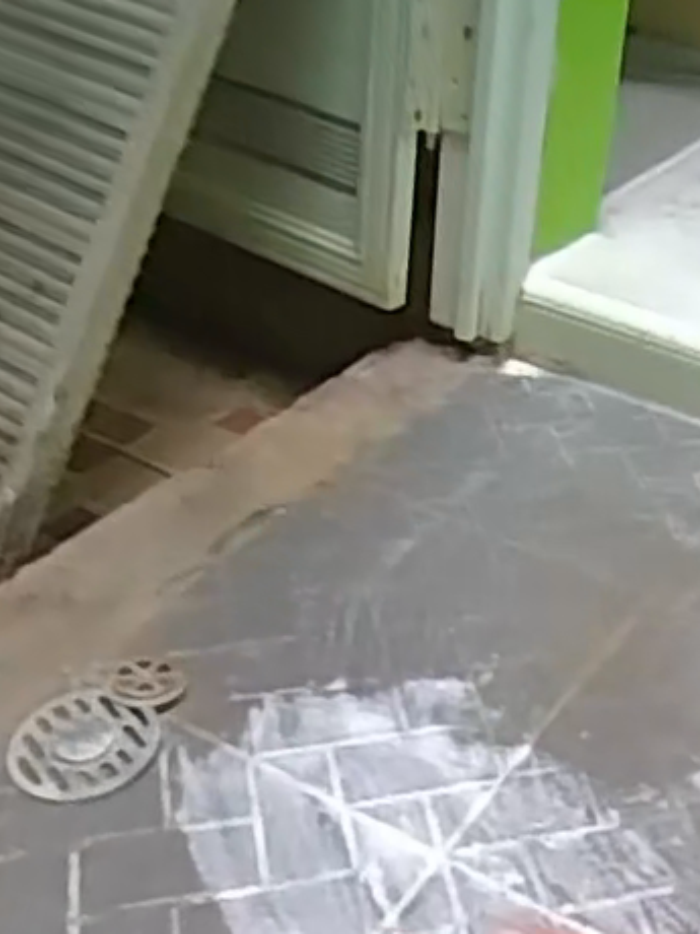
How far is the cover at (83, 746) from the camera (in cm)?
66.5
